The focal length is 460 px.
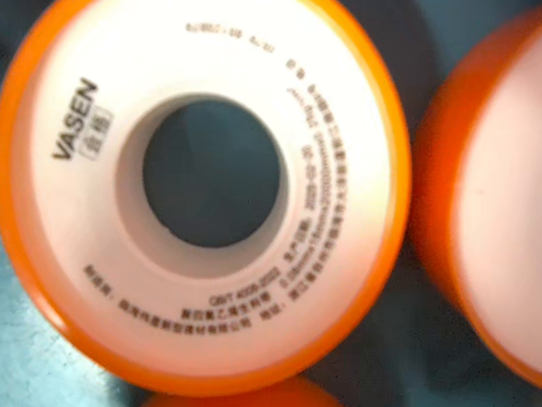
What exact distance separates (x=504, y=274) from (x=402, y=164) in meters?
0.027

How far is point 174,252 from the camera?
0.088m

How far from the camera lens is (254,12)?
0.075m

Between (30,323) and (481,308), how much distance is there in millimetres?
99

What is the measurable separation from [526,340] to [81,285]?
0.082 metres

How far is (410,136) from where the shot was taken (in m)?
0.103

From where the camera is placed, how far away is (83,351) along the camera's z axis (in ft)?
0.266

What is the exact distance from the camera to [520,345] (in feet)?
0.284

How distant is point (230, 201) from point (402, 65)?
4.5cm

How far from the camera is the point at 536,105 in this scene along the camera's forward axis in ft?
0.263

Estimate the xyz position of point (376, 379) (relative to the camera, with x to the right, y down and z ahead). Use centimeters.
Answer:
(2.6, 4.1, 11.2)

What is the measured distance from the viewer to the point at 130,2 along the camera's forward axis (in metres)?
0.075

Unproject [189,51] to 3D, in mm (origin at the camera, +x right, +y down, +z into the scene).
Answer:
(-14, -23, 77)

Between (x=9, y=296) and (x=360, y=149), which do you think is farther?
(x=9, y=296)

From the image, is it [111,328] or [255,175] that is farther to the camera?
[255,175]

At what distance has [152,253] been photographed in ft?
0.274

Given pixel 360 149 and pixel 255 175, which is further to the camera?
pixel 255 175

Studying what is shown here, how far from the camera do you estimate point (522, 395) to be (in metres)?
0.114

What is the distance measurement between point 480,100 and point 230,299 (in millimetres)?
53

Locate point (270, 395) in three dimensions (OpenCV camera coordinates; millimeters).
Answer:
(0, 38, 96)

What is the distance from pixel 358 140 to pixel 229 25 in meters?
0.027
